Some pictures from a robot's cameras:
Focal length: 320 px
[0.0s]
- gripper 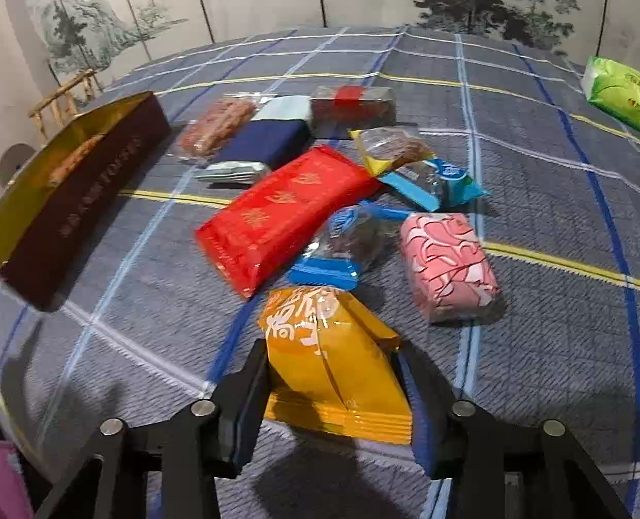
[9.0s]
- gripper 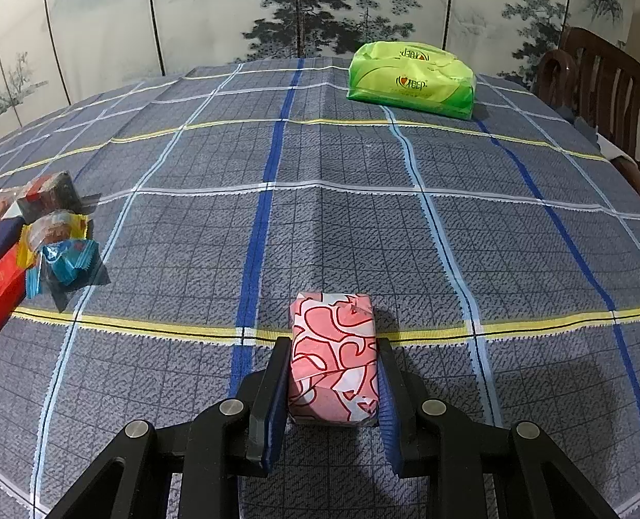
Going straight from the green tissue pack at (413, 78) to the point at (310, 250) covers 229 millimeters.
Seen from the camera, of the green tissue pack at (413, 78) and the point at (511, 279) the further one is the green tissue pack at (413, 78).
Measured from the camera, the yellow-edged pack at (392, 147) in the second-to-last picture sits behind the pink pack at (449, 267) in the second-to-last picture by 60 millimeters.
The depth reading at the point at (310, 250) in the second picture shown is 166 millimeters.
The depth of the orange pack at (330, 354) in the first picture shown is 97 millimeters.
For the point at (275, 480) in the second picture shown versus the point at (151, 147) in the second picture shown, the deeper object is the point at (151, 147) in the second picture shown.
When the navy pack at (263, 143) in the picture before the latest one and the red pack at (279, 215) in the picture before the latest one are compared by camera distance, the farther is the navy pack.
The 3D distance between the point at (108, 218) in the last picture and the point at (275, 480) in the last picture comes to 201 millimeters.
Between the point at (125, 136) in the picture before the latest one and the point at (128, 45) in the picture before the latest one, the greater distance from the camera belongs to the point at (128, 45) in the picture before the latest one.
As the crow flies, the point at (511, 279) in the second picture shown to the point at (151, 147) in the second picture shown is 312 millimeters.
